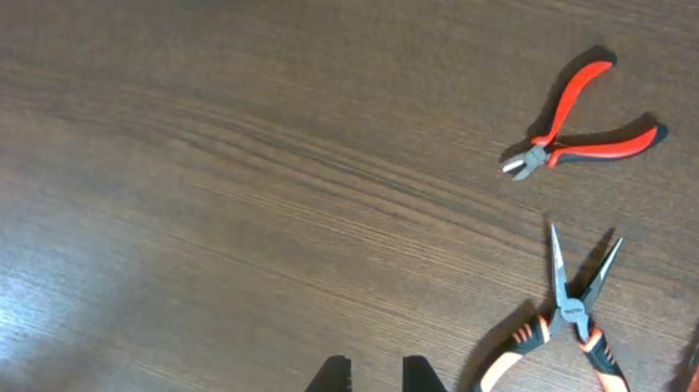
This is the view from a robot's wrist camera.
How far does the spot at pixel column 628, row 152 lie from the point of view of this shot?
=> 12.6 inches
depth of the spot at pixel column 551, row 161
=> 13.0 inches
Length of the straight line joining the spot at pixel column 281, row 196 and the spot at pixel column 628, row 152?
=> 9.7 inches
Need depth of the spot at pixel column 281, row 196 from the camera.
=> 14.4 inches
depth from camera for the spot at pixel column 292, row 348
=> 14.0 inches
